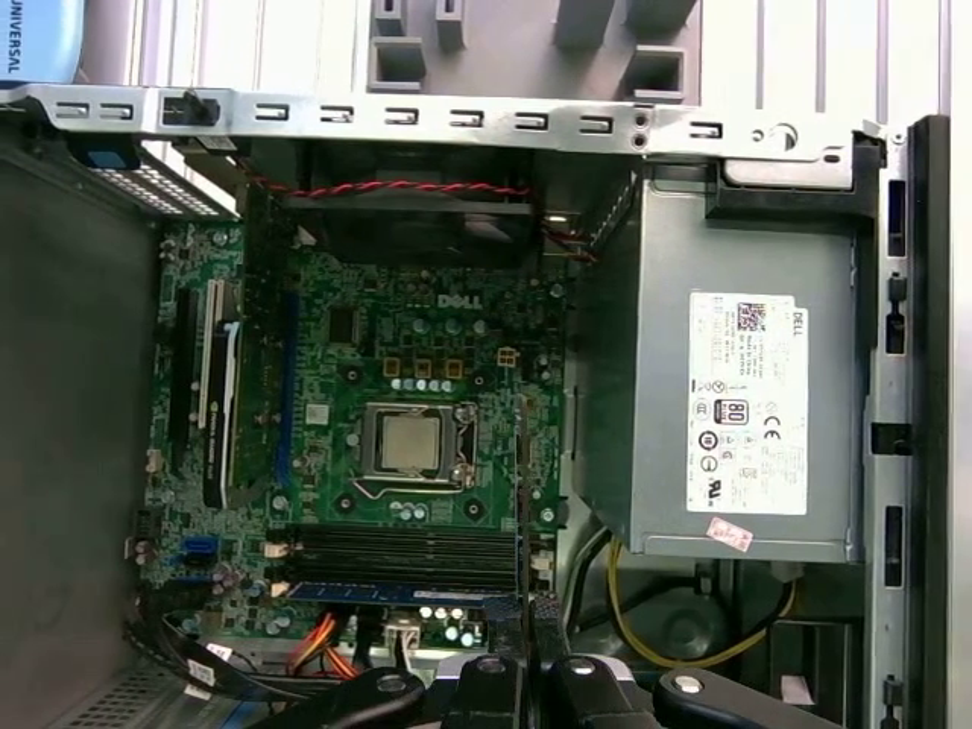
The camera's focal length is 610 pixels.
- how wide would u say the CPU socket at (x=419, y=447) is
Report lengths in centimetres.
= 6.4
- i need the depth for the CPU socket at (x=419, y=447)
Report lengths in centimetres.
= 34.8
